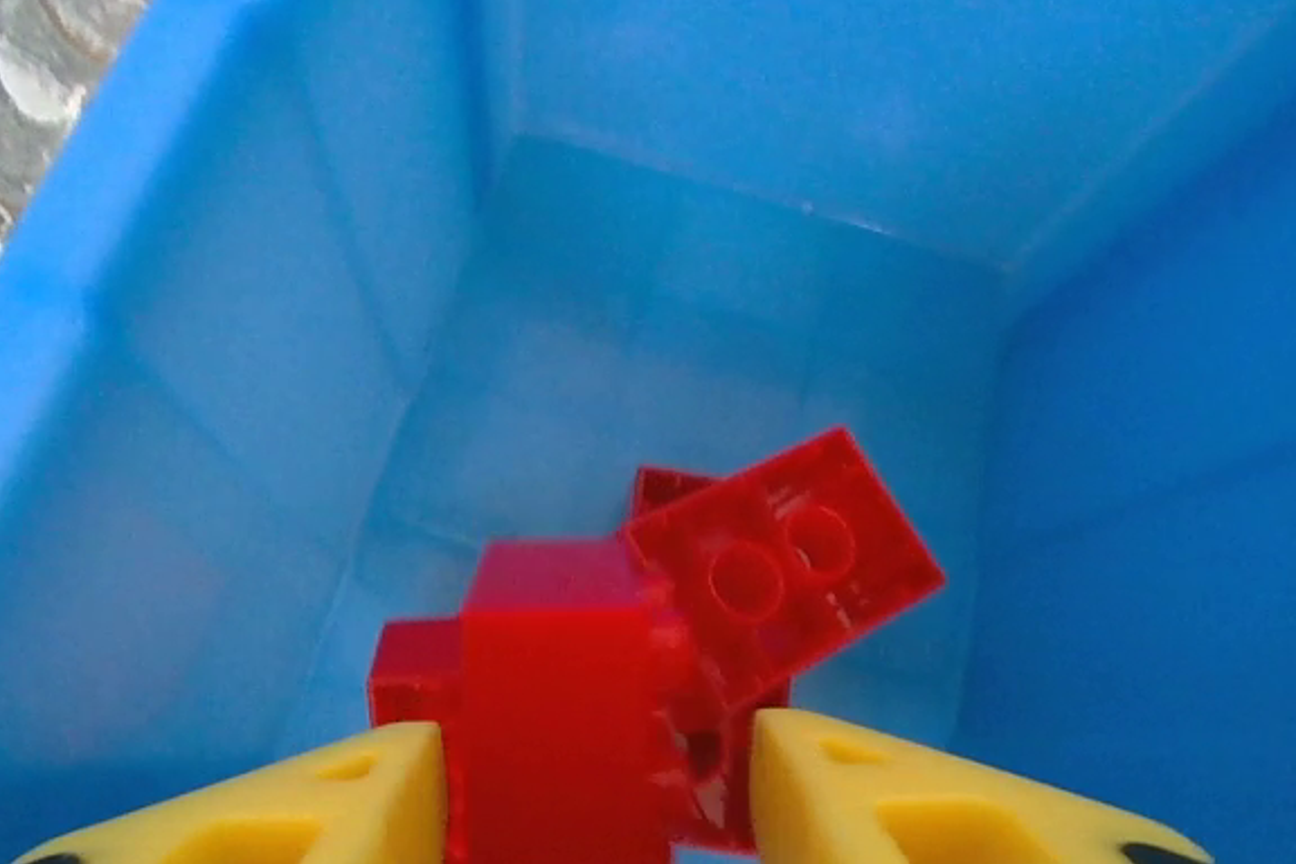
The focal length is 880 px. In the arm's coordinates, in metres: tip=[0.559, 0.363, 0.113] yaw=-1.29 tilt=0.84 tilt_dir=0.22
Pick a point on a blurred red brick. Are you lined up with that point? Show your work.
Blurred red brick: at (563, 761)
Spot straight below the gripper: (598, 756)
Gap right in the image ~ -0.004 m
Gap up in the image ~ -0.001 m
Image right, in the arm's axes = (cos(yaw), sin(yaw)) = (cos(-1.29), sin(-1.29)) = (0.277, -0.961)
Image up, in the arm's axes = (-sin(yaw), cos(yaw)) = (0.961, 0.277)
Move = gap right * image right + gap up * image up = -0.004 * (0.277, -0.961) + (-0.001) * (0.961, 0.277) = (-0.002, 0.004) m
Target = tip + move = (0.559, 0.363) + (-0.002, 0.004) = (0.557, 0.367) m
Length of the move = sqrt((-0.002)**2 + 0.004**2) = 0.004 m
Lined up (within 0.02 m)? 0.004 < 0.02, so yes
